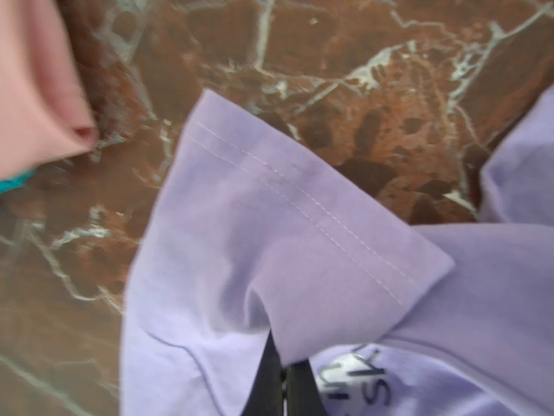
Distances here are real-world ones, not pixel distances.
1. Measure pixel (159, 186) to pixel (9, 331), straight line.
0.199 metres
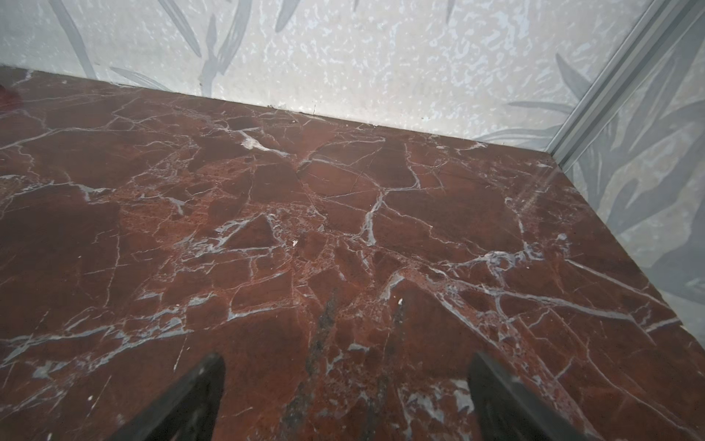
2. Measure pixel (588, 278) to pixel (508, 132), straight line.
0.270 metres
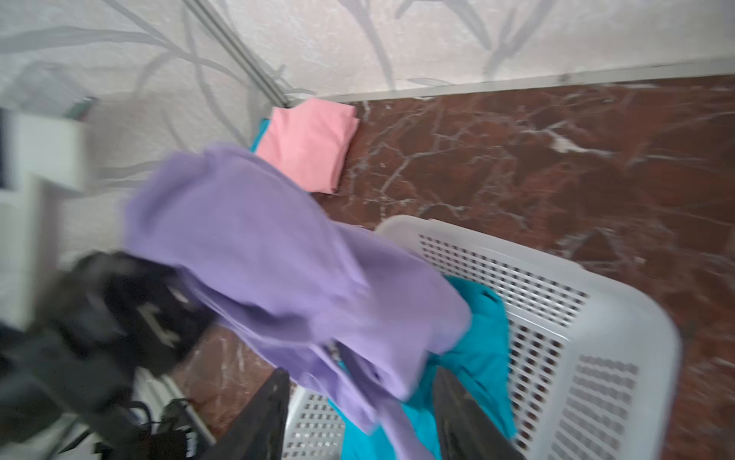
3. Measure pixel (500, 406) to pixel (553, 168), straight line.
0.295 metres
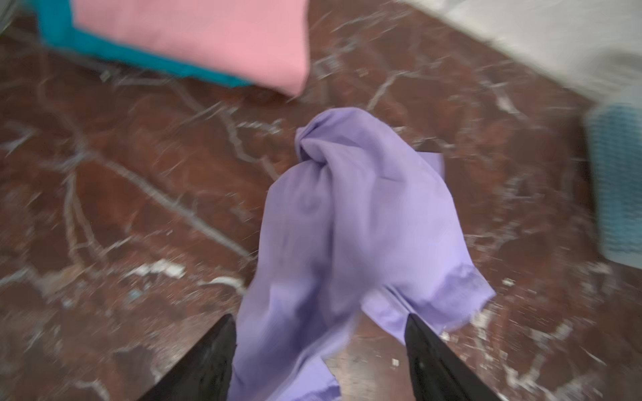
4. Measure pixel (213, 240) to pixel (468, 27), straight line.
0.570 metres
